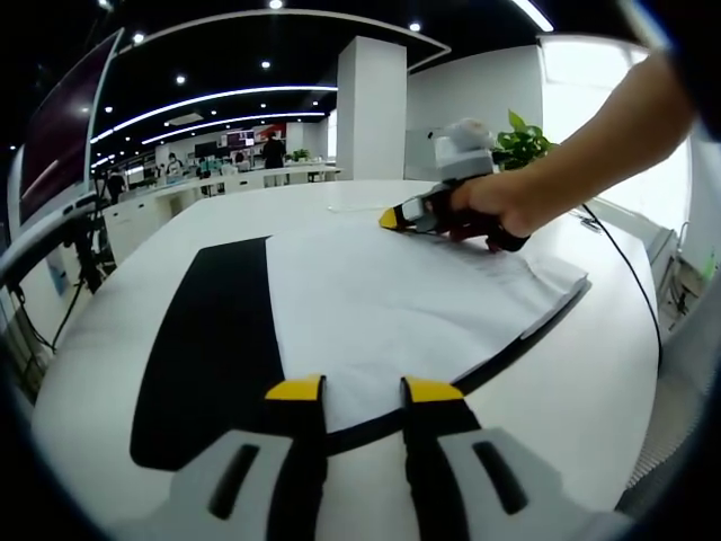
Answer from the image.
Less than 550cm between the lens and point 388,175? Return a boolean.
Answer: true
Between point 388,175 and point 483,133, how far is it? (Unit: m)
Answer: Estimated: 2.874m.
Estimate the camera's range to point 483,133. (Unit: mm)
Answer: Maybe 211mm.
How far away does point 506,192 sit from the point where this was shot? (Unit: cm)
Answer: Around 19.4cm.
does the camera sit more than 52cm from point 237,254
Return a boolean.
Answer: false
